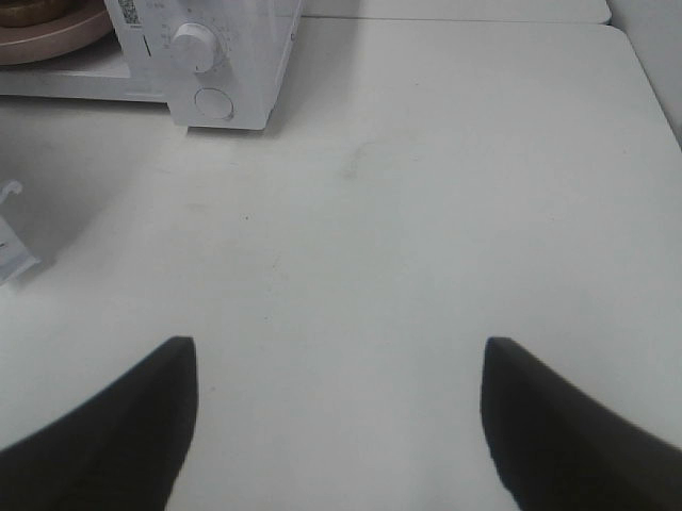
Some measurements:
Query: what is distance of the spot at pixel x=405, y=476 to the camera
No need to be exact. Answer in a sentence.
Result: The distance from the camera to the spot at pixel x=405, y=476 is 33 centimeters.
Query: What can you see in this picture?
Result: A mostly empty pale surface with a boxy white device with a knob and part of a round brownish object at the top left, a small pale object at the left edge, and two dark gripper fingers at the bottom.
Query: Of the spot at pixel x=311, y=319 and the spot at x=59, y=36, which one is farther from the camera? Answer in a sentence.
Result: Given the spot at x=59, y=36 and the spot at pixel x=311, y=319, the farther one from the lens is the spot at x=59, y=36.
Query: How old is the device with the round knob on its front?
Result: Can't tell from the photo.
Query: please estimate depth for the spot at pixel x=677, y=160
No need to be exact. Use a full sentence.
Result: The camera's distance to the spot at pixel x=677, y=160 comes out to 51 centimeters.
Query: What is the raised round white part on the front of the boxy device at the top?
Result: A knob.
